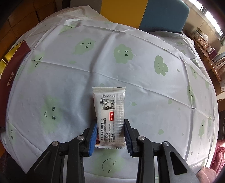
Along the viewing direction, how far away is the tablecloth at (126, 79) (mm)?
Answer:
153 millimeters from the camera.
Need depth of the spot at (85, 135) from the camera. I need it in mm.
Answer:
About 81 millimeters.
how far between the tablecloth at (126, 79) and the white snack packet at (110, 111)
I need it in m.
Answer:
Approximately 0.071 meters.
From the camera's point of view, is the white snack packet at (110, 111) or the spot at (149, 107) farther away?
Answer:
the spot at (149, 107)
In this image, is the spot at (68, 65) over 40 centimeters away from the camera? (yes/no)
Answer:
no
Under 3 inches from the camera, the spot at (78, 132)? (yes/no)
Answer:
no
